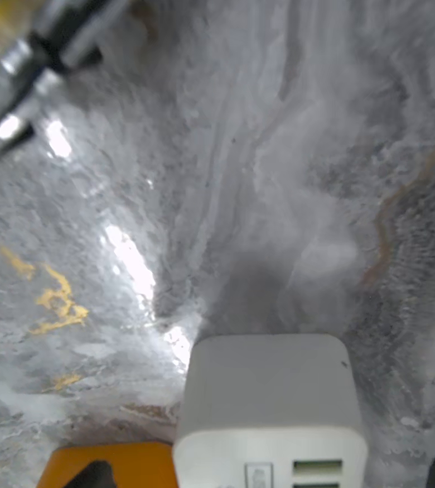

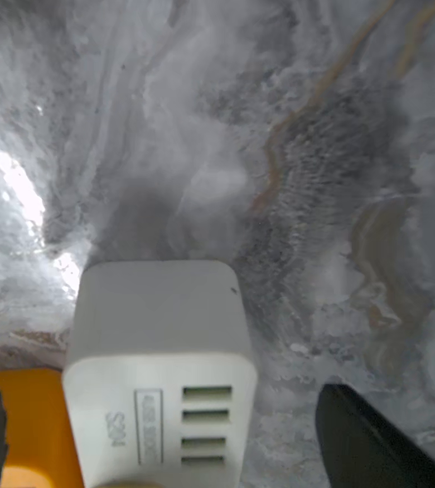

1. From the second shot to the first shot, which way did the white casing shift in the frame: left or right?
Right
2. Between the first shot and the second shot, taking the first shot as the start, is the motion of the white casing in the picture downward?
No
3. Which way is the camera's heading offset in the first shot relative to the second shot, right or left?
Left
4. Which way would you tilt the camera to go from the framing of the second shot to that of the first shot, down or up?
Up
